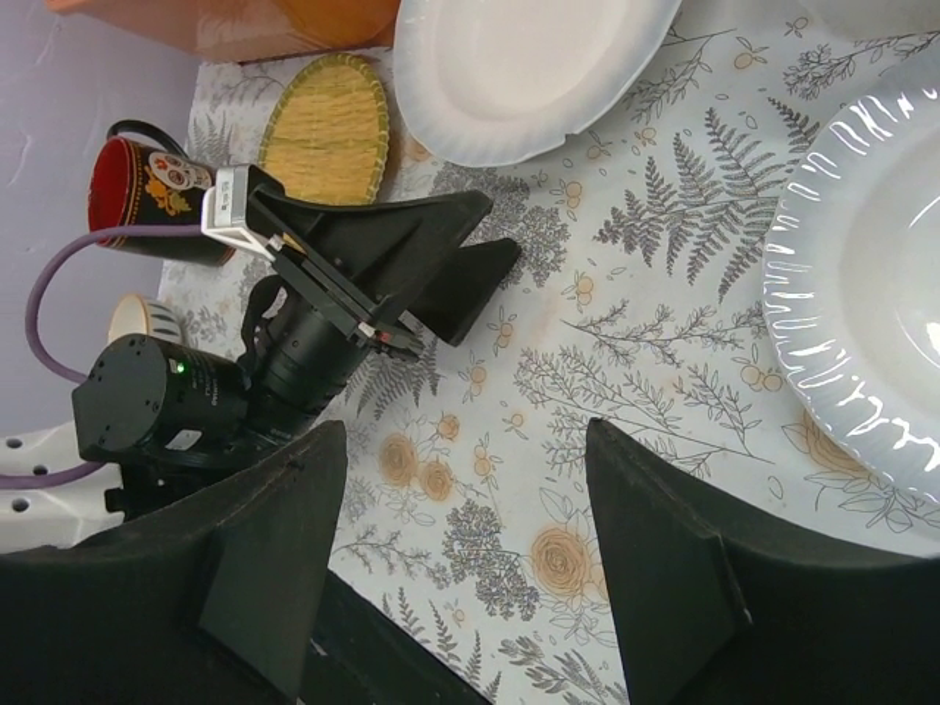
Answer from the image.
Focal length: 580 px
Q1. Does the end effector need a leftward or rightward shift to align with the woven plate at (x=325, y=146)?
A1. left

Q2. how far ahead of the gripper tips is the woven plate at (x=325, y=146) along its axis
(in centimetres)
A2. 37.8

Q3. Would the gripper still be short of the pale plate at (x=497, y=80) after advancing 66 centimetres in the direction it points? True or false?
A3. False.

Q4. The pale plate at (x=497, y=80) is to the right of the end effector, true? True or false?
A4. True.

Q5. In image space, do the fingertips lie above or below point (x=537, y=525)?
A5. Above.

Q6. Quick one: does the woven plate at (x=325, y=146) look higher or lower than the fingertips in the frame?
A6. Higher.

